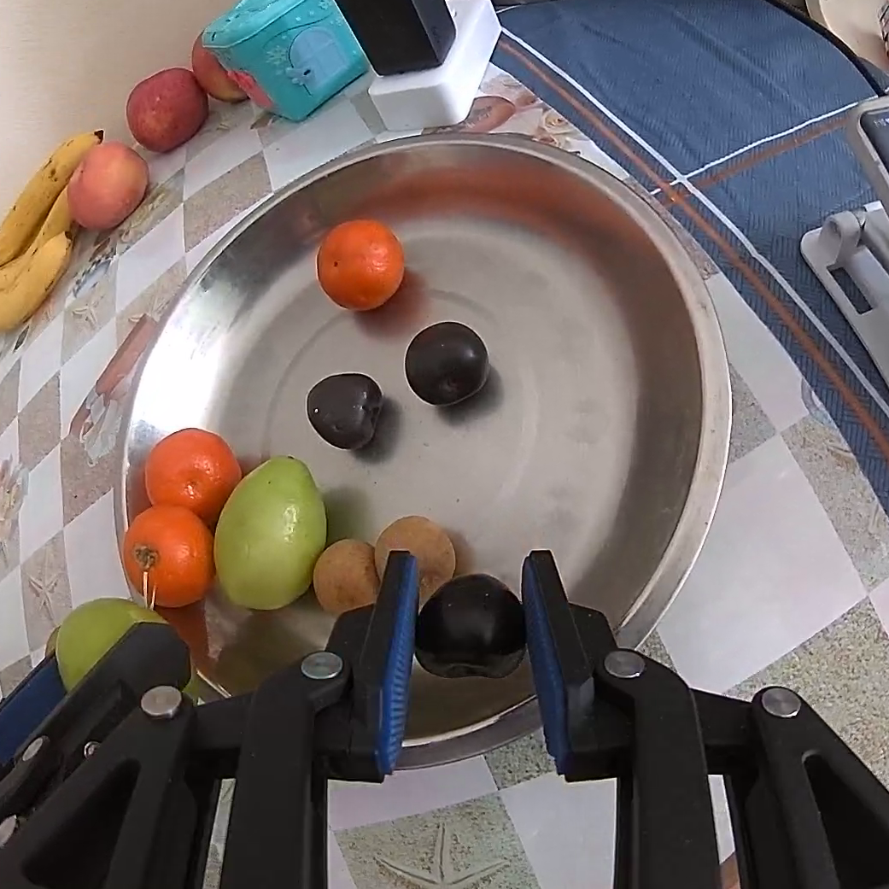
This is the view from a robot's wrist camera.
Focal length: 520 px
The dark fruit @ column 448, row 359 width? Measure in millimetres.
28 mm
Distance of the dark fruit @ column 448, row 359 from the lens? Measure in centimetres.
16.7 cm
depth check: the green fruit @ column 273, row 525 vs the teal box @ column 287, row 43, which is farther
the teal box
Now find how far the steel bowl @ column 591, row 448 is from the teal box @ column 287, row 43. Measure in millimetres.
289 mm
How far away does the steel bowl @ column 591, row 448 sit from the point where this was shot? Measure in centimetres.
16.5 cm
